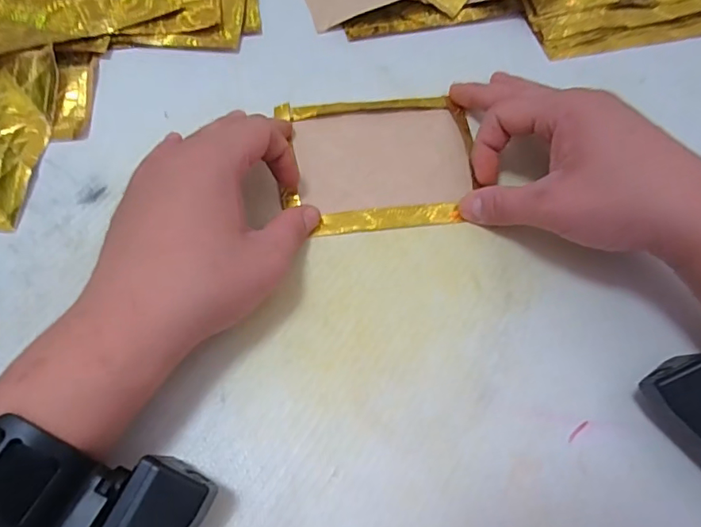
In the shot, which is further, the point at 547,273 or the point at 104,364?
the point at 547,273

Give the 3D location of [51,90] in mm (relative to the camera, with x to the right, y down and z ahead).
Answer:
(-194, -112, 327)

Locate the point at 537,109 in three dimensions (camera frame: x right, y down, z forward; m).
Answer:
(0.099, -0.082, 0.269)

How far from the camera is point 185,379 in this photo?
254 millimetres

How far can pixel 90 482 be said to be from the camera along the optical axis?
19.9cm

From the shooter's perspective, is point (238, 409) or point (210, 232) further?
point (238, 409)

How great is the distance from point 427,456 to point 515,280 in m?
0.109

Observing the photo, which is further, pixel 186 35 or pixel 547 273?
pixel 186 35

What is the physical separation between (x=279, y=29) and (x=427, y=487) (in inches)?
12.62

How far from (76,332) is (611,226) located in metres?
0.243

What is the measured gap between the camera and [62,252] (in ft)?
0.932

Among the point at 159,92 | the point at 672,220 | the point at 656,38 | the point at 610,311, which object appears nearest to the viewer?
the point at 672,220

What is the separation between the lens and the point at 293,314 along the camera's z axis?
27.2 cm

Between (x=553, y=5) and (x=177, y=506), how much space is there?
16.01 inches

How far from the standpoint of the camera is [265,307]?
27.5cm

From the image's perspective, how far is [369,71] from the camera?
35.6 centimetres

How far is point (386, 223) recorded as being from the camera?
30.2 centimetres

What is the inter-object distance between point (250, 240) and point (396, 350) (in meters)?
0.095

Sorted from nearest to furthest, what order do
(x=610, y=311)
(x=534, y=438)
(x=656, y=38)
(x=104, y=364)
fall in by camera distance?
(x=104, y=364), (x=534, y=438), (x=610, y=311), (x=656, y=38)

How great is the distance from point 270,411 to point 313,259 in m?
0.087

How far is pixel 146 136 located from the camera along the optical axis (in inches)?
12.71

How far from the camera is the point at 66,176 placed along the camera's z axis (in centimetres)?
30.5

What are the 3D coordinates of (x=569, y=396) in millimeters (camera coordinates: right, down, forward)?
(112, 68, 257)
